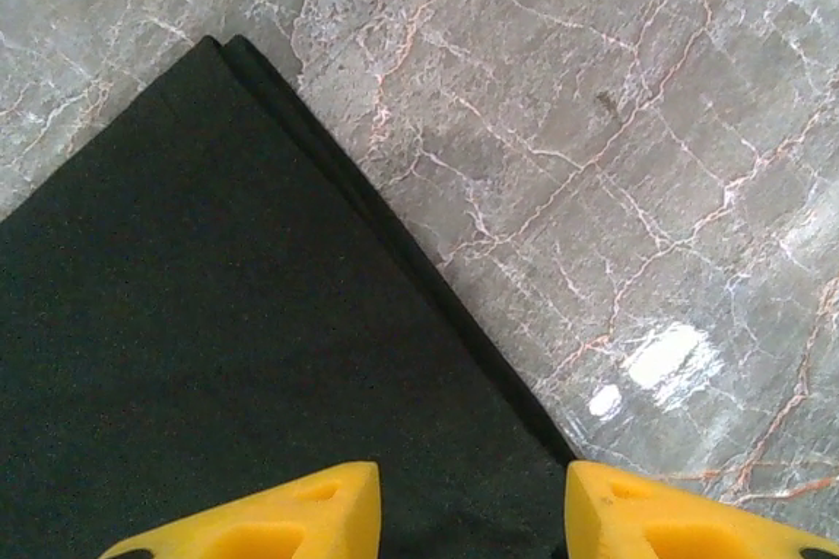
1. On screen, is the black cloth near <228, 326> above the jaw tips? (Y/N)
Y.
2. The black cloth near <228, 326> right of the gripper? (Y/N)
N
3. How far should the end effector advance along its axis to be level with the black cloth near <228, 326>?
Looks like 5.3 cm.
